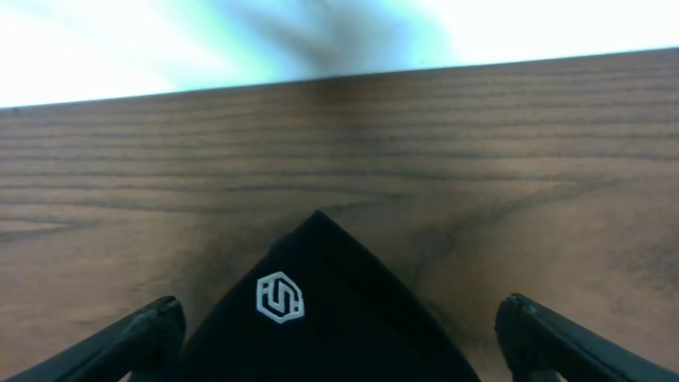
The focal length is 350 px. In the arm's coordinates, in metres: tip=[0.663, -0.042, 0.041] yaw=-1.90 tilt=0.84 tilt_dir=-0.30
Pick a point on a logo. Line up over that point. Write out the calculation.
Logo: pixel (279, 293)
Where the gripper would land: (341, 316)
Gap right in the image: about -0.021 m
Gap up in the image: about 0.006 m
Image right, in the arm's axes = (cos(yaw), sin(yaw)) = (cos(-1.90), sin(-1.90)) = (-0.323, -0.946)
Image up, in the arm's axes = (-sin(yaw), cos(yaw)) = (0.946, -0.323)
Move = gap right * image right + gap up * image up = -0.021 * (-0.323, -0.946) + 0.006 * (0.946, -0.323) = (0.012, 0.018) m
New position = tip + move = (0.663, -0.042) + (0.012, 0.018) = (0.675, -0.024) m
Distance to move = sqrt(0.012^2 + 0.018^2) = 0.022 m
Lined up before moving (within 0.02 m)? 0.022 >= 0.02, so no
